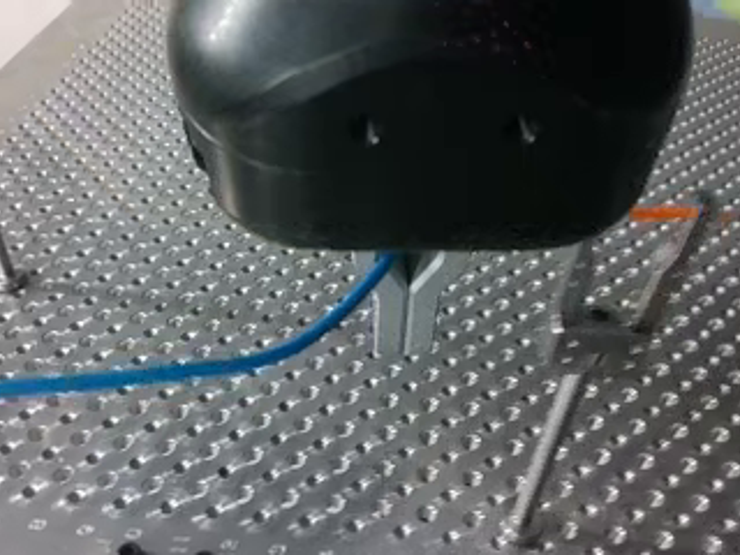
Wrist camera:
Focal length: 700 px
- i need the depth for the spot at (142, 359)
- 36.2 cm.
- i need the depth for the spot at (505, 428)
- 34.0 cm.
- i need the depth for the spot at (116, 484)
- 30.3 cm.
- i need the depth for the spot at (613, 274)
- 43.7 cm.
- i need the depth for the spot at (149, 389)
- 34.5 cm.
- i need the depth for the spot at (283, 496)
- 30.6 cm.
